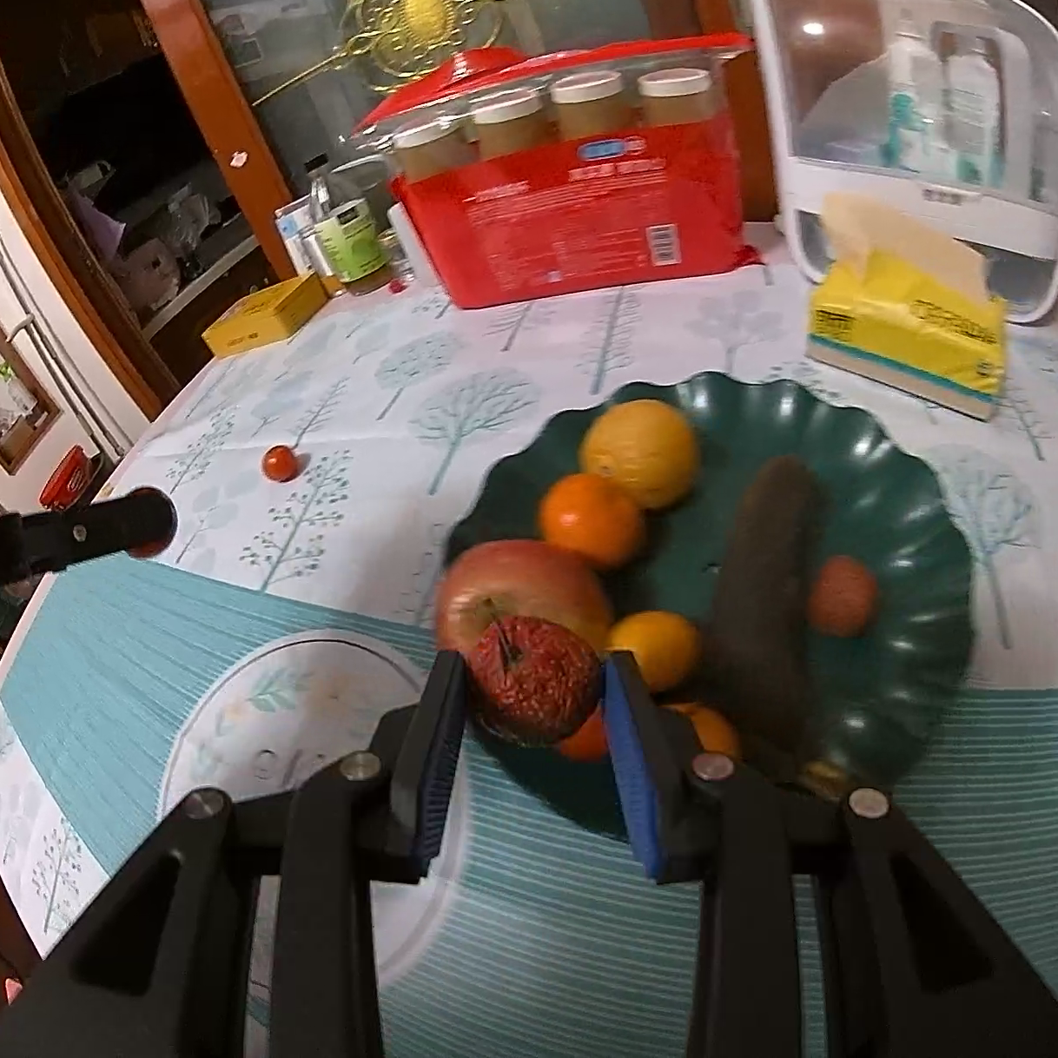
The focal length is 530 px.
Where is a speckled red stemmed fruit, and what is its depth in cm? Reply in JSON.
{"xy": [532, 677], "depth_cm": 11.0}
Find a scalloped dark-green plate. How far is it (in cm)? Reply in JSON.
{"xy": [915, 485], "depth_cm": 20.4}
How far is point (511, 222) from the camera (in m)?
0.394
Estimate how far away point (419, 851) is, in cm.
6.6
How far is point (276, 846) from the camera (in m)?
0.063
